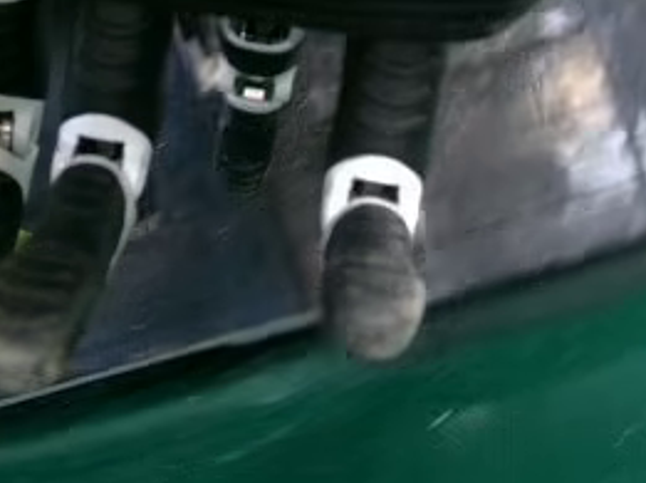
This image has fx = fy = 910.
Query: Compute the depth of point (290,283) in camera coordinates. Answer in centimetres.
Result: From the viewpoint of this photo, point (290,283) is 25.2 centimetres away.
Query: Find the distance between point (305,261) and the camera. Answer in centimetres.
Result: From the viewpoint of this photo, point (305,261) is 25.0 centimetres away.
Query: Point (132,300) is how far from the camera (centimetres)?
Result: In this image, the depth of point (132,300) is roughly 26.1 centimetres.
